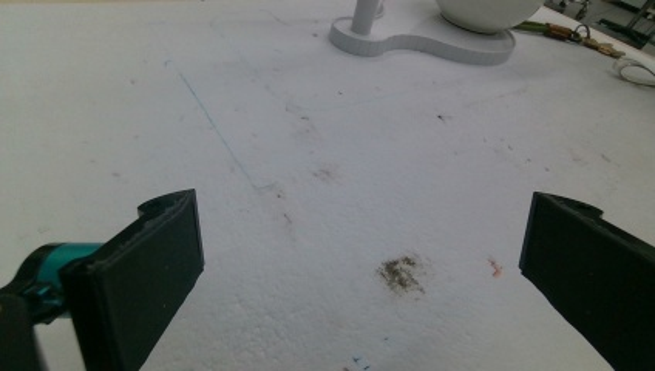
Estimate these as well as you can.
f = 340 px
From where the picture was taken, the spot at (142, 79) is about 0.24 metres away.
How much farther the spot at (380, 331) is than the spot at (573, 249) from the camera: 0.07 metres.
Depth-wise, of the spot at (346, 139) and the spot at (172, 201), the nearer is the spot at (172, 201).
